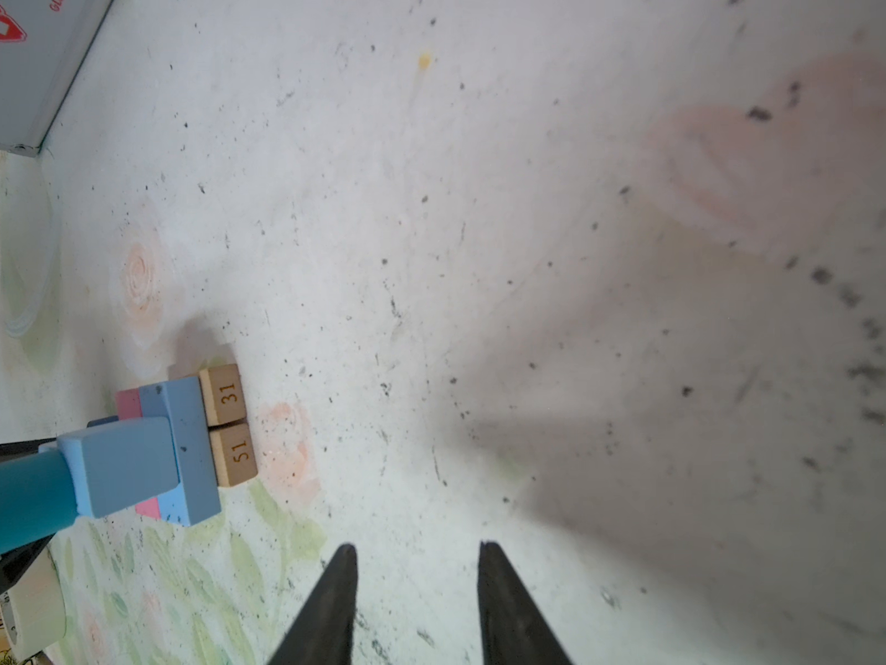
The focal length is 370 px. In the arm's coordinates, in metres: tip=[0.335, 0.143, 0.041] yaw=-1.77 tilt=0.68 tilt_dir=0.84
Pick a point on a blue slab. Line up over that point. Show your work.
Blue slab: at (189, 504)
Spot straight below the gripper: (466, 511)
Offset right in the picture ≈ -0.117 m
Offset up in the picture ≈ -0.021 m
Picture right, in the arm's axes = (cos(yaw), sin(yaw)) = (cos(-1.77), sin(-1.77)) = (-0.198, -0.980)
Picture up, in the arm's axes = (-sin(yaw), cos(yaw)) = (0.980, -0.198)
Move = offset right × picture right + offset up × picture up = -0.117 × (-0.198, -0.980) + (-0.021) × (0.980, -0.198) = (0.003, 0.119) m
Goal = tip + move = (0.335, 0.143) + (0.003, 0.119) = (0.338, 0.262) m
Distance to move = √(0.003² + 0.119²) = 0.119 m
Lined up already (within 0.02 m)? 0.119 ≥ 0.02, so no
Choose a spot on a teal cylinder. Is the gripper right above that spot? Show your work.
Teal cylinder: at (4, 504)
Spot straight below the gripper: (466, 511)
Offset right in the picture ≈ -0.138 m
Offset up in the picture ≈ -0.003 m
Picture right, in the arm's axes = (cos(yaw), sin(yaw)) = (cos(-1.77), sin(-1.77)) = (-0.198, -0.980)
Picture up, in the arm's axes = (-sin(yaw), cos(yaw)) = (0.980, -0.198)
Move = offset right × picture right + offset up × picture up = -0.138 × (-0.198, -0.980) + (-0.003) × (0.980, -0.198) = (0.024, 0.136) m
Goal = tip + move = (0.335, 0.143) + (0.024, 0.136) = (0.359, 0.279) m
Distance to move = √(0.024² + 0.136²) = 0.138 m
Lined up (within 0.02 m)? 0.138 ≥ 0.02, so no
